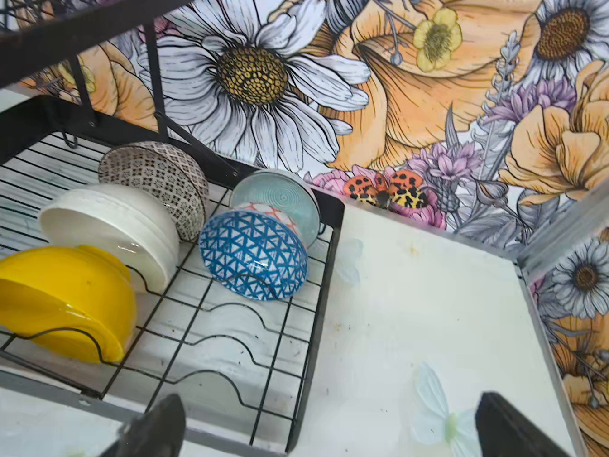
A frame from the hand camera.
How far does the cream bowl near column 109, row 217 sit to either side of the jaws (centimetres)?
left by 17.6

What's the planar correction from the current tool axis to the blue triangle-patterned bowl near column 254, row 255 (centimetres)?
left by 7.8, then down by 7.4

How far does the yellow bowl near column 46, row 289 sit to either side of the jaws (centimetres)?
left by 19.1

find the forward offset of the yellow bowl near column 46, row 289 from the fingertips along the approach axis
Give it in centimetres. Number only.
10.9

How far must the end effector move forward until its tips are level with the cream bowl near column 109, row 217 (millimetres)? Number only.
166

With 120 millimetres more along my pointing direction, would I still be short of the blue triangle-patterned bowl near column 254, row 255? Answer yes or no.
Yes

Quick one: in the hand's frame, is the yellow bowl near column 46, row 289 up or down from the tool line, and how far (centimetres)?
down by 3.4

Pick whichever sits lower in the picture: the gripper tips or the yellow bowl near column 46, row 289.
The gripper tips

